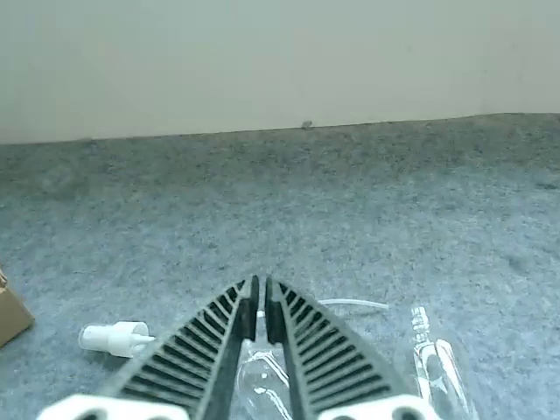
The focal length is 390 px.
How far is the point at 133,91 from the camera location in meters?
0.441

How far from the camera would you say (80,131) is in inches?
18.72

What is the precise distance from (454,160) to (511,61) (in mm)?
126

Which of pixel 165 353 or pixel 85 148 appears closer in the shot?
pixel 165 353

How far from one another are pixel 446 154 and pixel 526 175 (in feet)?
0.245

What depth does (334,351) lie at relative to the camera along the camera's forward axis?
3.64 inches

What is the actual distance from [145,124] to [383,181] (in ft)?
0.935

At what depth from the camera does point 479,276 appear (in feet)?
0.967

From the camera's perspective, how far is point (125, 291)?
1.007 ft

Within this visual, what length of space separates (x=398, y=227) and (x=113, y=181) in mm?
294

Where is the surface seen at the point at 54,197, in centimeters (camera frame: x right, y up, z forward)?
(-23.9, 1.4, 40.3)

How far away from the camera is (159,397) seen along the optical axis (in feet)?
0.258

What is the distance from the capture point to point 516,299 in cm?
27.8

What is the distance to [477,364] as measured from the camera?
24.6cm

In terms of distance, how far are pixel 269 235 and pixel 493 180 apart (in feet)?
0.713

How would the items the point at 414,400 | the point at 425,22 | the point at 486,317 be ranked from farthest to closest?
the point at 425,22, the point at 486,317, the point at 414,400

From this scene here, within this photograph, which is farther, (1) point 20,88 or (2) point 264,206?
(1) point 20,88

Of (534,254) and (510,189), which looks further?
(510,189)

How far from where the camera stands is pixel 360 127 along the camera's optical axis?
45.4cm

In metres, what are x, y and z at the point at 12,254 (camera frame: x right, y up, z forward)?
(-0.243, -0.038, 0.346)

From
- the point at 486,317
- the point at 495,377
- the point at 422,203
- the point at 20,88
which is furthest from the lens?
the point at 20,88

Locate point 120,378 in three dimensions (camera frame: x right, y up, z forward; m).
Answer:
(-0.035, -0.034, 0.081)

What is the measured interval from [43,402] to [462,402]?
0.839 feet
